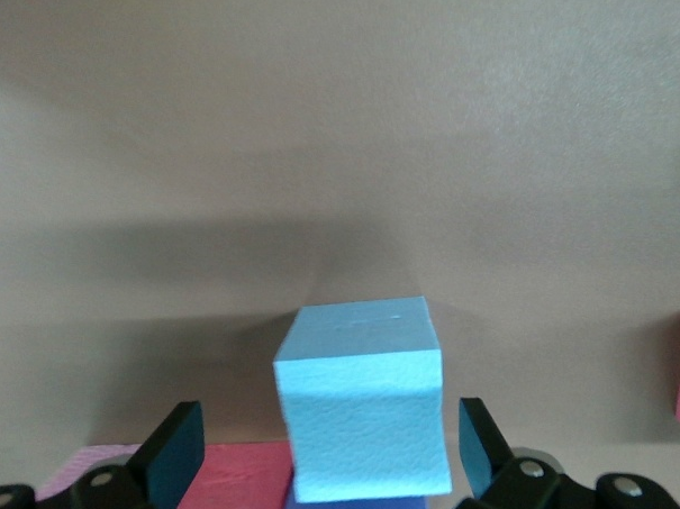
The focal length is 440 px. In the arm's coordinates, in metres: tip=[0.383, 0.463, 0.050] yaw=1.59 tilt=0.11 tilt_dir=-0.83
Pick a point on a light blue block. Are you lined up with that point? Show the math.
Light blue block: pixel (359, 365)
Going straight down, the gripper lands at: (331, 407)
Offset right in the image ≈ 0.011 m
Offset up in the image ≈ 0.024 m
Image right, in the arm's axes = (cos(yaw), sin(yaw)) = (cos(1.59), sin(1.59)) = (-0.019, 1.000)
Image up, in the arm's axes = (-sin(yaw), cos(yaw)) = (-1.000, -0.019)
Move = offset right * image right + offset up * image up = 0.011 * (-0.019, 1.000) + 0.024 * (-1.000, -0.019) = (-0.024, 0.011) m
Target = tip + move = (0.383, 0.463) + (-0.024, 0.011) = (0.359, 0.474) m
Distance to move = sqrt((-0.024)^2 + 0.011^2) = 0.026 m
Lined up (within 0.02 m)? 0.026 >= 0.02, so no
